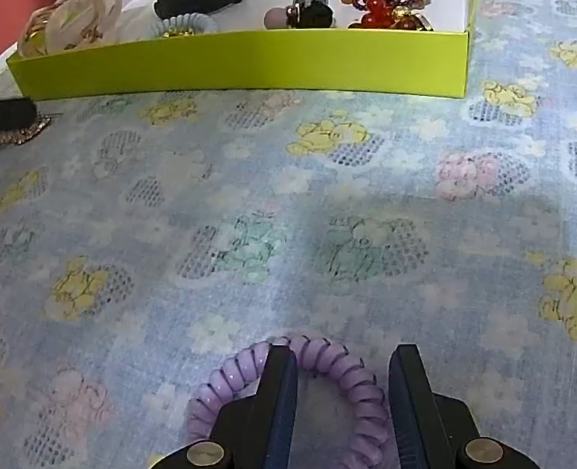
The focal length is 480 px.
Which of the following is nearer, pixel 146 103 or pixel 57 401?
pixel 57 401

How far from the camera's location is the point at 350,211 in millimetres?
166

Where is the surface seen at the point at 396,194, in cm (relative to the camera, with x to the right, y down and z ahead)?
(3.8, -1.4, 16.7)

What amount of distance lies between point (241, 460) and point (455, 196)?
0.120m

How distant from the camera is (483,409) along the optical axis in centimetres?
11.3

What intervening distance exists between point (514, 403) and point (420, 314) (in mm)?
38

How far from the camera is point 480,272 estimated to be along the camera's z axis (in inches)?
5.51

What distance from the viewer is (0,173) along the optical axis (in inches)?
9.11

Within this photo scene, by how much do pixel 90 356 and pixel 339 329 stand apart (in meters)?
0.083

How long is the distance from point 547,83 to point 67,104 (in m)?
0.265

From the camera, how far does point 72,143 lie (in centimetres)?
23.1

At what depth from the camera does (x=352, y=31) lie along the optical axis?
187 mm

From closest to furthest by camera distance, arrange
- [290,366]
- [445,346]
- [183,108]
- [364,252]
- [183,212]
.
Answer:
[290,366]
[445,346]
[364,252]
[183,212]
[183,108]

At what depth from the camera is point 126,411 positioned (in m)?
0.132

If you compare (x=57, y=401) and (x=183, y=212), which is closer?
(x=57, y=401)

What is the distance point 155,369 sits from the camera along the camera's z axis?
14.0 cm

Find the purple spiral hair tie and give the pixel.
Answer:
(296,424)

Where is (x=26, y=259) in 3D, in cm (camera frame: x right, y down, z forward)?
(-11.2, 1.0, 18.3)
